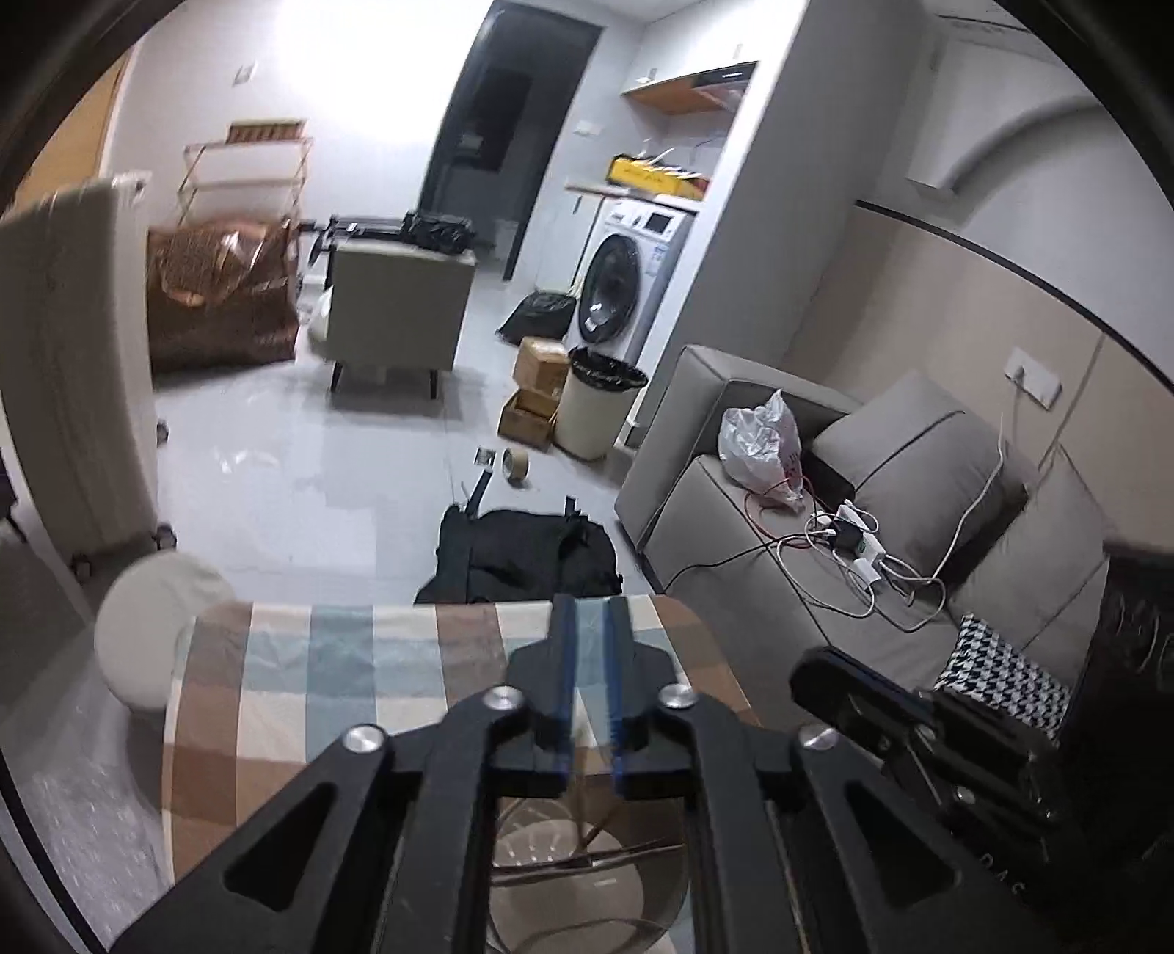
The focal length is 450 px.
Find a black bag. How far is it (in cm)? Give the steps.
Location: (522, 551)
Edge pixels: (438, 538), (605, 531)
Span in pixels = sqrt((605 - 438)^2 + (538 - 531)^2) = 167 px
Physical span ≈ 36.3 cm
Distance from the camera = focal length * physical span / span in pixels = 450 * 36.3 / 167 = 97.8 cm
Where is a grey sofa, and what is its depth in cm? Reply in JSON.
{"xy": [770, 529], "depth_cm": 76.5}
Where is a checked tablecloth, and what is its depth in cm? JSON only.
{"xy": [331, 661], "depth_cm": 34.5}
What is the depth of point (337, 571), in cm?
82.4
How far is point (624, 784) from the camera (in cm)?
6.8
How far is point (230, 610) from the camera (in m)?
0.330
